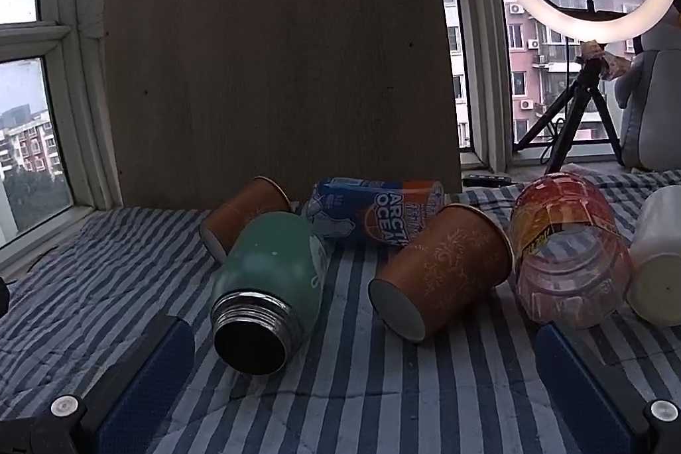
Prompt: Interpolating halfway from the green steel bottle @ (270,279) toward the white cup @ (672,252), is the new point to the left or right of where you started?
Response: Right.

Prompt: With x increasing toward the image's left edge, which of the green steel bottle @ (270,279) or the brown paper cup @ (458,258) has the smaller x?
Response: The brown paper cup.

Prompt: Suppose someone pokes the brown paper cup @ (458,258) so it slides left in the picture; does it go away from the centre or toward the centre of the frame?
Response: Toward the centre.

